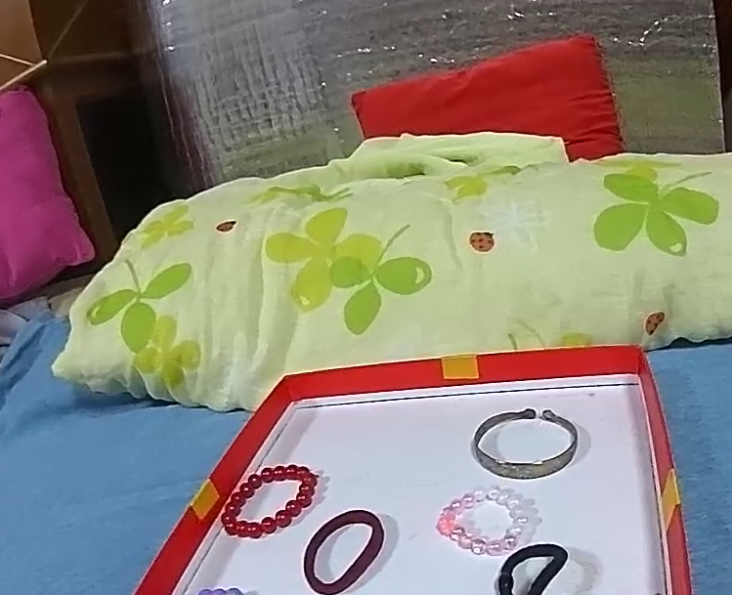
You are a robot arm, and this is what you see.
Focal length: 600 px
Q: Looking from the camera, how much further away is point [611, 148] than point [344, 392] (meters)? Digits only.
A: 0.412
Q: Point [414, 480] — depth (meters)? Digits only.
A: 0.338
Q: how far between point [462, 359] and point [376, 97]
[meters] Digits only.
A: 0.703
